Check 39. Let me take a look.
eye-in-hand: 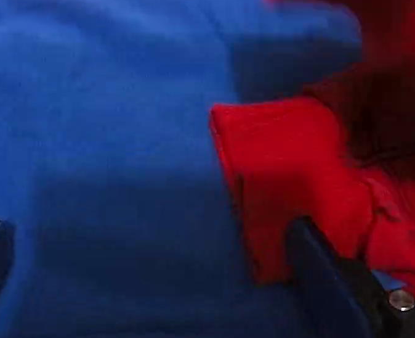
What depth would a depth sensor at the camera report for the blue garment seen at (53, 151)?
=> ~12.0 centimetres
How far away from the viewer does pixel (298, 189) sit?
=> ~13.0 centimetres
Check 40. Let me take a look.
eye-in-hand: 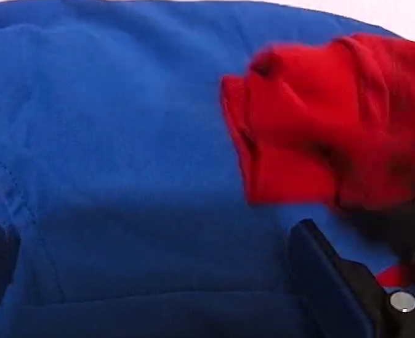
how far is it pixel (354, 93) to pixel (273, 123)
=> ~4.1 centimetres
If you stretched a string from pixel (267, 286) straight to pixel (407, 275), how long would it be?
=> ~6.3 centimetres
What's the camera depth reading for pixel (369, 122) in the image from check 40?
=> ~14.9 centimetres
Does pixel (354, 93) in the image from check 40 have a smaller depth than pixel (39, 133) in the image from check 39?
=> No
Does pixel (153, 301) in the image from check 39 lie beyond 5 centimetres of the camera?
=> Yes
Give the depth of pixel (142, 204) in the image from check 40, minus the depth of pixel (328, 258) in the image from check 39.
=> 3.9 centimetres
